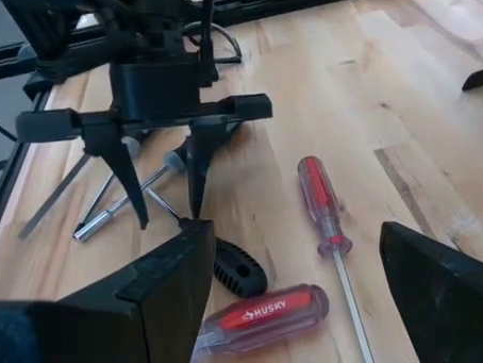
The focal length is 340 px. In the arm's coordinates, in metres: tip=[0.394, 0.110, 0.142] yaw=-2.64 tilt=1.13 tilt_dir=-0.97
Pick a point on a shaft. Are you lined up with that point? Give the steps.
Shaft: at (336, 254)
Spot straight below the gripper: (328, 362)
Error right in the image ~ 0.014 m
Error up in the image ~ 0.067 m
Image right, in the arm's axes = (cos(yaw), sin(yaw)) = (cos(-2.64), sin(-2.64)) = (-0.877, -0.481)
Image up, in the arm's axes = (-sin(yaw), cos(yaw)) = (0.481, -0.877)
Move = error right * image right + error up * image up = 0.014 * (-0.877, -0.481) + 0.067 * (0.481, -0.877) = (0.020, -0.065) m
Goal = tip + move = (0.394, 0.110) + (0.020, -0.065) = (0.414, 0.045) m
Distance to move = sqrt(0.020**2 + (-0.065)**2) = 0.068 m
Lined up (within 0.02 m)? 0.068 >= 0.02, so no
